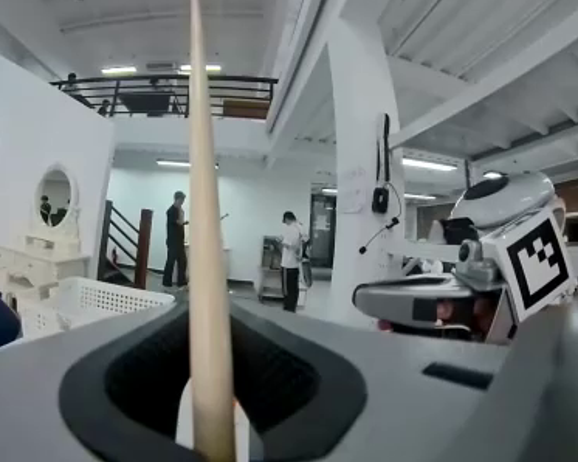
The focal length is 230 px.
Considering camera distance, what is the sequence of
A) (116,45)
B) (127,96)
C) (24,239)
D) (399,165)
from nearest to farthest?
(399,165)
(24,239)
(127,96)
(116,45)

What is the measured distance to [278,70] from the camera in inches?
199.36

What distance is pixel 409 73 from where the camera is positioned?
1871 mm

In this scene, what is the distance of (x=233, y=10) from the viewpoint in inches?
152.45

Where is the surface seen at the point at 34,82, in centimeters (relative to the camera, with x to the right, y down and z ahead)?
(-269.2, -161.5, 121.4)

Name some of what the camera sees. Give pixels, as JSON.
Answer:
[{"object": "wooden hanger", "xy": [203, 264]}]

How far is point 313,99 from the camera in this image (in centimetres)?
204.2

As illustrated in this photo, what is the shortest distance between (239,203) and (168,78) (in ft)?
9.159

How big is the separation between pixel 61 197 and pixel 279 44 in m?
5.144

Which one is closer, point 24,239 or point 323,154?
point 24,239

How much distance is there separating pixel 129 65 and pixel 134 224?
5218 mm

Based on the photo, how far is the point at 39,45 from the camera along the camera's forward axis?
7.085ft

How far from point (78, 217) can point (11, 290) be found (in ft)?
3.205

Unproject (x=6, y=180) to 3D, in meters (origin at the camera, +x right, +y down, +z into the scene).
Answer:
(-2.822, -0.408, 1.211)

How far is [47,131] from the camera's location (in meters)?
1.344

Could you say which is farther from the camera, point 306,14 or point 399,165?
point 306,14

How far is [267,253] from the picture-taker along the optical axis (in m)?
4.705

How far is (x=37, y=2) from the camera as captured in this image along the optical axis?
5.016 ft
